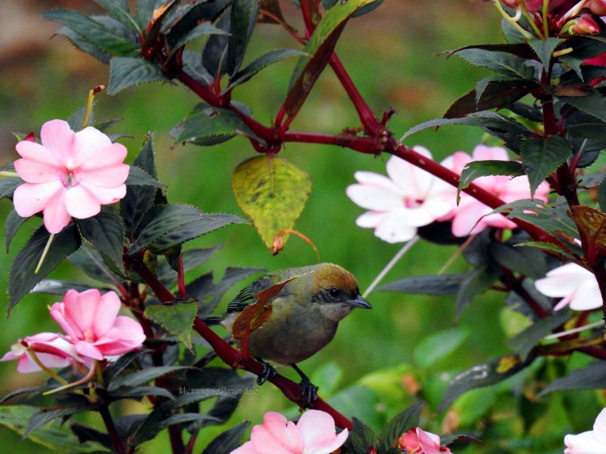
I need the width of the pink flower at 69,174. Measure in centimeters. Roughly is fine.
About 4 centimeters.
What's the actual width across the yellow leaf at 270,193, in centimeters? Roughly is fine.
3 centimeters, roughly.
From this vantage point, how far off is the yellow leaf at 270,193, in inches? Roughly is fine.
The camera is 21 inches from the yellow leaf at 270,193.
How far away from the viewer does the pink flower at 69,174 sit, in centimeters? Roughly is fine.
Somewhere near 47 centimeters.
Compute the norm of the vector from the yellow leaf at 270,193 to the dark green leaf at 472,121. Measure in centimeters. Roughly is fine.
approx 10 centimeters
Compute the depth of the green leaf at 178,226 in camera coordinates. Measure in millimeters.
480 millimeters or so.
